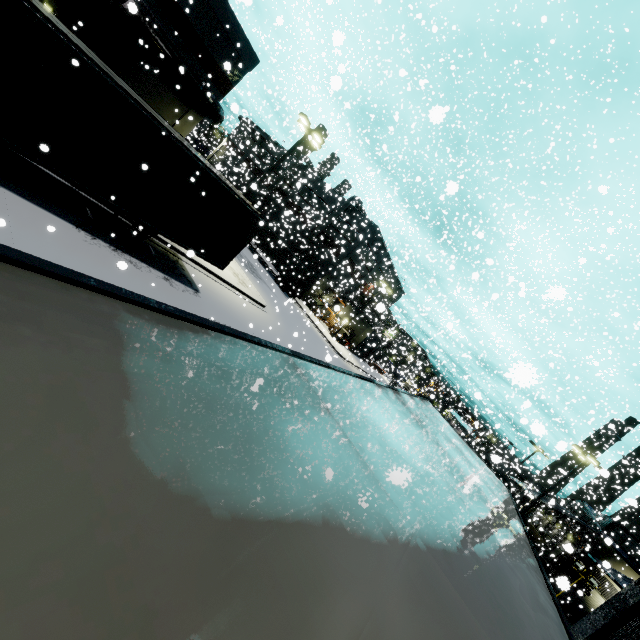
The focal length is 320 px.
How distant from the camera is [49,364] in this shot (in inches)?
31.2

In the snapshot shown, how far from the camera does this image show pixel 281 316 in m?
25.7

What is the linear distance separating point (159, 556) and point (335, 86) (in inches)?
199

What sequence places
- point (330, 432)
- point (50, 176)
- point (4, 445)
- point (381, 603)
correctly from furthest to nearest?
point (50, 176)
point (330, 432)
point (381, 603)
point (4, 445)

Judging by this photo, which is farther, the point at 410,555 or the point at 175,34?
the point at 175,34

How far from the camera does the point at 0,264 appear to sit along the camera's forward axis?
907 mm

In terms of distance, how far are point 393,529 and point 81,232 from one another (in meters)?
11.4

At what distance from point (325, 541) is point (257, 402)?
605 millimetres

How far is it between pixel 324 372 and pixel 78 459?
2.12m

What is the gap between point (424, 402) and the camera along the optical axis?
774 centimetres

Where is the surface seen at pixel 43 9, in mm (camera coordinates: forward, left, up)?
(7254, 6268, 7039)

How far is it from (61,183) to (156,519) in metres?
13.8

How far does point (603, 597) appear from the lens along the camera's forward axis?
32.2 metres

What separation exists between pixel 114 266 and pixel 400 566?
10796mm

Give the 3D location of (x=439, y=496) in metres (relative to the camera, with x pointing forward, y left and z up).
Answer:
(2.62, -0.98, -1.44)

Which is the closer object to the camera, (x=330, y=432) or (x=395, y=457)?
(x=330, y=432)

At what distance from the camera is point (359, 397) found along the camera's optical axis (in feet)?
9.93

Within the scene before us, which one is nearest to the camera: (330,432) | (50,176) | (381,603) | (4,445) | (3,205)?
(4,445)

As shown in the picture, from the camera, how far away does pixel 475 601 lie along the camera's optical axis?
1669 millimetres

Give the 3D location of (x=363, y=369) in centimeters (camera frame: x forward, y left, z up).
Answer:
(4506, -613, -697)

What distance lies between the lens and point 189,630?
0.61 meters

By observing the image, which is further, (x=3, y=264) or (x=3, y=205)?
(x=3, y=205)

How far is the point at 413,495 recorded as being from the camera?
7.05 feet
